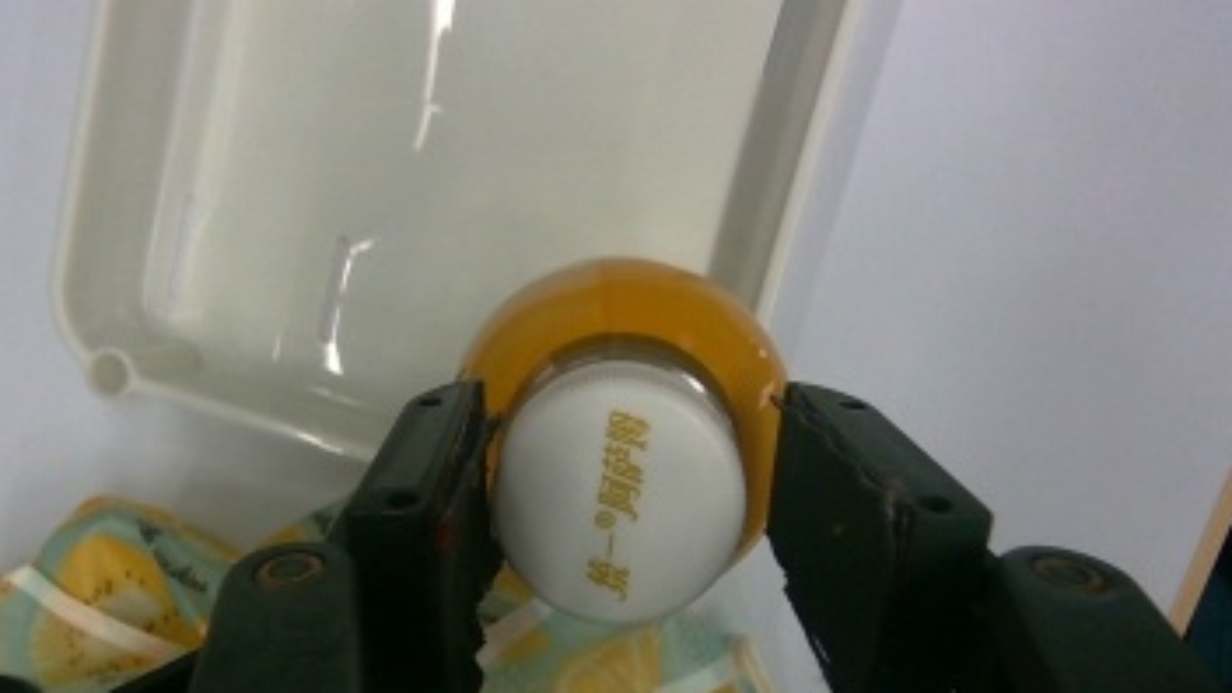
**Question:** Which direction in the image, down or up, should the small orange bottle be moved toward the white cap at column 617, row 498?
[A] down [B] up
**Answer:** A

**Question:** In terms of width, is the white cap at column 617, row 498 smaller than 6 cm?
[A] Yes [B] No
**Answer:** A

